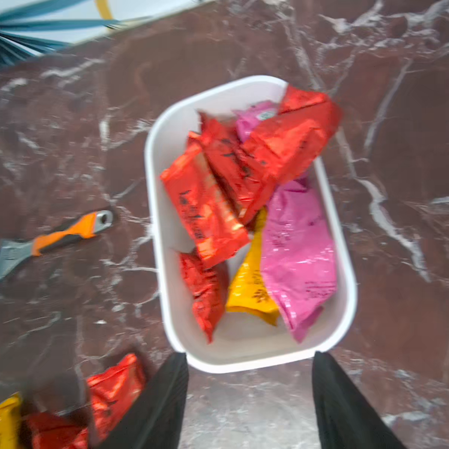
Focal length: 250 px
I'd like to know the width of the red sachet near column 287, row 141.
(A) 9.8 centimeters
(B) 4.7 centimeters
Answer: B
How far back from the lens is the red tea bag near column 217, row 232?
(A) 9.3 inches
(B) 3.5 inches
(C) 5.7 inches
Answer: A
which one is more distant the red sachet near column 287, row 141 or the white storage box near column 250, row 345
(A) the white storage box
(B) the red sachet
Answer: A
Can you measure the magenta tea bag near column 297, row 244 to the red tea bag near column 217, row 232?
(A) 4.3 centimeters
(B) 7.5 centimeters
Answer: B
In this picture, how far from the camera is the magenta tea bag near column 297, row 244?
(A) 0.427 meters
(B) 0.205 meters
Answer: B
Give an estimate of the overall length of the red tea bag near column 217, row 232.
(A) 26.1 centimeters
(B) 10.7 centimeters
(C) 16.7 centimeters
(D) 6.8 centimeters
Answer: B
